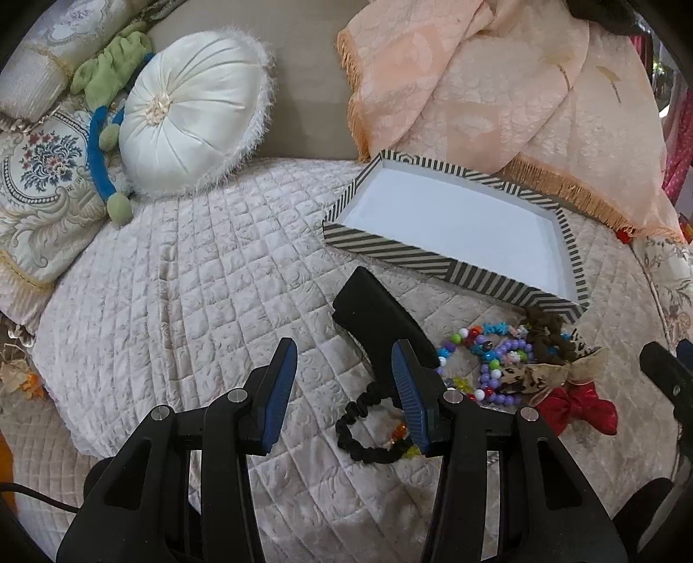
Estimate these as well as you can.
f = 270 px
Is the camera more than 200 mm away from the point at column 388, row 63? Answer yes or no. yes
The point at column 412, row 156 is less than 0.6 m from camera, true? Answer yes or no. yes
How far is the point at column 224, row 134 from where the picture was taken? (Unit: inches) 14.4 in
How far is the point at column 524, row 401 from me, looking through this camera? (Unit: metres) 0.173 m
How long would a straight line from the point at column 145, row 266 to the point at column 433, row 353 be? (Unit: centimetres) 38.1 cm
